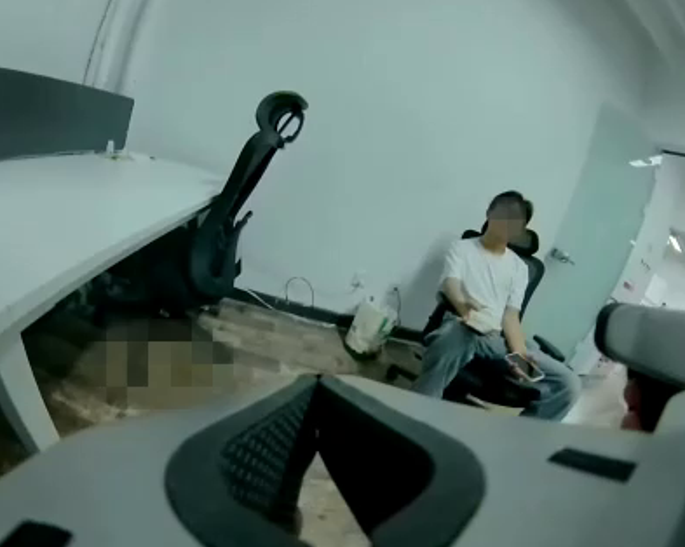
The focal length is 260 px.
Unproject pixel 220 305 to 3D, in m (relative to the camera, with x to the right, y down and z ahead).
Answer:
(-0.724, 0.203, 1.477)

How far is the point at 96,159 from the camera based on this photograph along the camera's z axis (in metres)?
0.651

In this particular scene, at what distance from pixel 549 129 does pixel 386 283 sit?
1.604 meters

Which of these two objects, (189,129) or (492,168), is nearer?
(189,129)

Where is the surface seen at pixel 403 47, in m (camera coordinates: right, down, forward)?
(0.354, -1.191, 1.109)

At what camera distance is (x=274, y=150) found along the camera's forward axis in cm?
102.9

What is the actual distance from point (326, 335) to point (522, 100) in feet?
6.532

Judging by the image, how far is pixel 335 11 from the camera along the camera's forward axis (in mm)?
957

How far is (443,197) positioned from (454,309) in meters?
0.771

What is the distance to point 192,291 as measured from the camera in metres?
0.818

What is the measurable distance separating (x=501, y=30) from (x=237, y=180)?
1.842 m

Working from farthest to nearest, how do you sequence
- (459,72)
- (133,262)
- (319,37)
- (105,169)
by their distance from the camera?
(459,72)
(319,37)
(133,262)
(105,169)

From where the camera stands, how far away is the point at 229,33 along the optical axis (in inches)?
35.21

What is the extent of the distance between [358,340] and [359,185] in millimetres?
890

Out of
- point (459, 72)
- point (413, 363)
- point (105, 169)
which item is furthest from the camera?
point (413, 363)

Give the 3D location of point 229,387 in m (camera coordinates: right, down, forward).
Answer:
(-0.470, 0.495, 1.025)

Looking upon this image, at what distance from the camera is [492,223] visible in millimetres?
1169

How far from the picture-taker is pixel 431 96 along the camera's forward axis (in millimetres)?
1258

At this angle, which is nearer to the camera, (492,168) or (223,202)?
(223,202)

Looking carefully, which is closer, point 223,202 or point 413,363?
point 223,202

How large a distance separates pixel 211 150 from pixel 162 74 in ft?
1.545

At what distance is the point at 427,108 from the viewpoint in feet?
4.223

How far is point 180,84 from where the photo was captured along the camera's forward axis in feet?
3.100
